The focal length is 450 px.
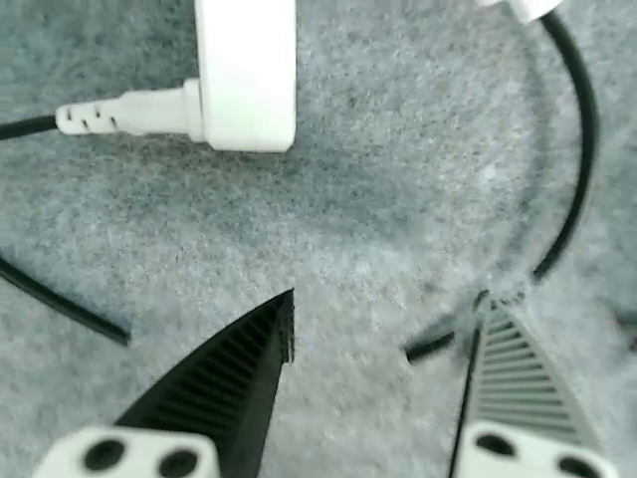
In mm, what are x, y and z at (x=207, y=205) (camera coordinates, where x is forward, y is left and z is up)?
(137, 34, 10)

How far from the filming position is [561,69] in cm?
11.8

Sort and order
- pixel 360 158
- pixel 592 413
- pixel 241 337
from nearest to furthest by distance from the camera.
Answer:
1. pixel 241 337
2. pixel 360 158
3. pixel 592 413

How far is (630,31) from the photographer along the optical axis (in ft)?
0.373

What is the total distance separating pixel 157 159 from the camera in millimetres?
132

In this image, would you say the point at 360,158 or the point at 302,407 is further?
the point at 302,407

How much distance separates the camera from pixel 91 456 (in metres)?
0.071

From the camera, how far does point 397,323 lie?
0.490ft

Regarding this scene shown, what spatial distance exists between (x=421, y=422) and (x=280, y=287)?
0.239 ft

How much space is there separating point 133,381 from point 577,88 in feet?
0.542

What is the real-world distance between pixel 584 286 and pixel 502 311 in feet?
0.158

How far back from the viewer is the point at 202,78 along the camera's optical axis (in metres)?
0.097

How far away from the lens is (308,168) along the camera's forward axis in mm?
131

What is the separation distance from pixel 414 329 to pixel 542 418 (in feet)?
0.232

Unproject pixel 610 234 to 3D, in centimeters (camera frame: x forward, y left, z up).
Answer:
(13.4, -8.7, 0.2)

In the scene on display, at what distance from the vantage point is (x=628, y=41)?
11.5cm

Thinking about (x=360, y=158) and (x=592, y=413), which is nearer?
(x=360, y=158)
